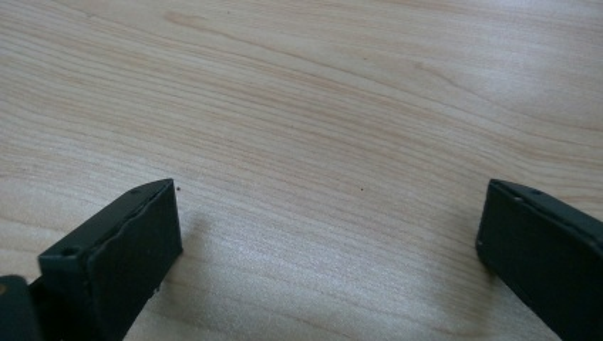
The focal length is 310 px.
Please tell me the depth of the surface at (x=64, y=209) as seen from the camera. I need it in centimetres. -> About 10.0 centimetres.
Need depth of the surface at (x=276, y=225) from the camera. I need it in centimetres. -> About 9.9 centimetres.
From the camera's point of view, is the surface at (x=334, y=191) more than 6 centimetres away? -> Yep.
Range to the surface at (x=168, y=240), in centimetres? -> About 7.9 centimetres.
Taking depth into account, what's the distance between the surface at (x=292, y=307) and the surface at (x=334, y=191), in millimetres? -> About 39 millimetres.
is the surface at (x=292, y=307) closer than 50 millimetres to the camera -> Nope.
